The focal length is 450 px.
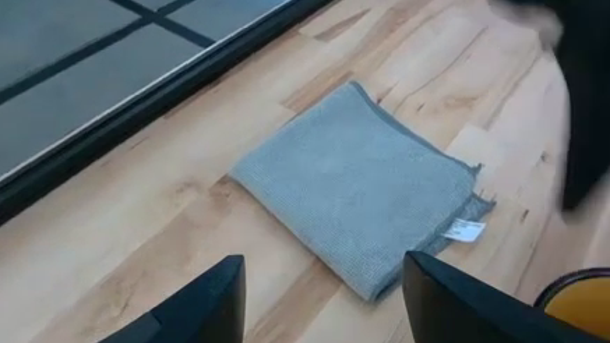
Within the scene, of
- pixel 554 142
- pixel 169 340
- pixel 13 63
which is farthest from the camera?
pixel 13 63

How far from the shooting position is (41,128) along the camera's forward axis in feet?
5.426

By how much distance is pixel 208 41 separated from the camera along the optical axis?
2.127 metres

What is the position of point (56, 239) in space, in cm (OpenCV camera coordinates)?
(-18.6, 5.1, 32.5)

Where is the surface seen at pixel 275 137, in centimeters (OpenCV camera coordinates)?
(-2.5, -2.8, 38.2)

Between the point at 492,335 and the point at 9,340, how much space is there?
31.0 centimetres

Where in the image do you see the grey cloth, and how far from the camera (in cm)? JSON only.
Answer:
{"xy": [363, 186], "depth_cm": 35.9}

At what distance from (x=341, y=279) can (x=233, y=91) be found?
230 mm

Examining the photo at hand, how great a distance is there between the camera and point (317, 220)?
334 mm

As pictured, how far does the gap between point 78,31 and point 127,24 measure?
9.02 inches

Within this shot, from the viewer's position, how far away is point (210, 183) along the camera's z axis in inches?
14.68

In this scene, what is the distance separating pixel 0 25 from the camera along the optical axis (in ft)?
6.962

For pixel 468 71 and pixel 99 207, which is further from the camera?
pixel 468 71

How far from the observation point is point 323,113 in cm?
40.2

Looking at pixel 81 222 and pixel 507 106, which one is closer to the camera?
pixel 81 222

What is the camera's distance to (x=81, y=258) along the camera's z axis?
0.316 meters

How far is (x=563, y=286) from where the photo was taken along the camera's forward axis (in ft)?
0.734

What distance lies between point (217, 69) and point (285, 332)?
0.286 metres
